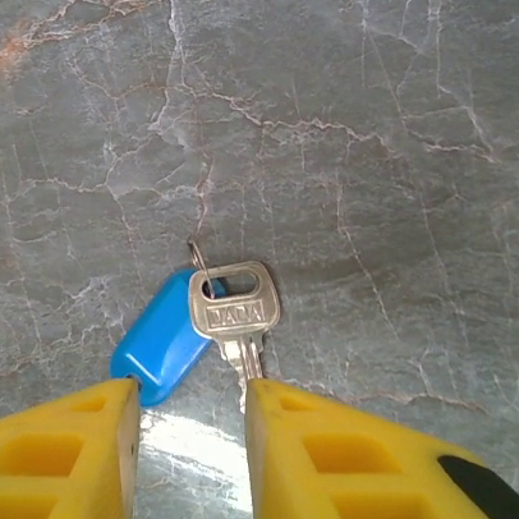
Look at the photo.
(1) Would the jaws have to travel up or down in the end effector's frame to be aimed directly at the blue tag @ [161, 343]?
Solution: It's down in the gripper's frame.
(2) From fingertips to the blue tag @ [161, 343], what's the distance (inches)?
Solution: Roughly 2.1 in.
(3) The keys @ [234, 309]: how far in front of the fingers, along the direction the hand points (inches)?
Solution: 1.8 in along the approach axis.
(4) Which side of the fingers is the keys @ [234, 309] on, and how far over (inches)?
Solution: Roughly 0.5 in right.
